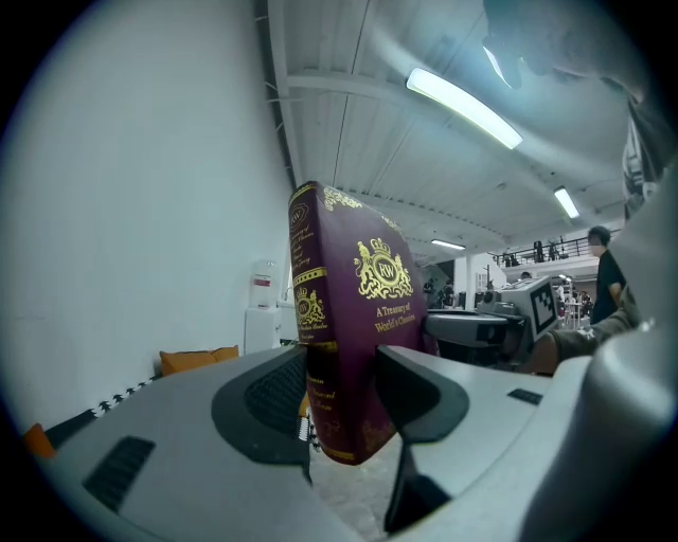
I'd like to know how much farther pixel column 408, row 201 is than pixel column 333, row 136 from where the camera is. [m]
How much farther pixel column 408, row 201 is than pixel column 333, row 136 from the camera: 1.21 metres.

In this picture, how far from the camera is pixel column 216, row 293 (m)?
The distance from the camera to pixel column 216, row 293 is 0.91 metres.

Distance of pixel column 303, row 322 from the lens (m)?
Pixel column 303, row 322 appears at a camera distance of 0.10 metres.

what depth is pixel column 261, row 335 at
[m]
The z-distance from the camera to pixel column 261, row 335 is 1.33 metres.

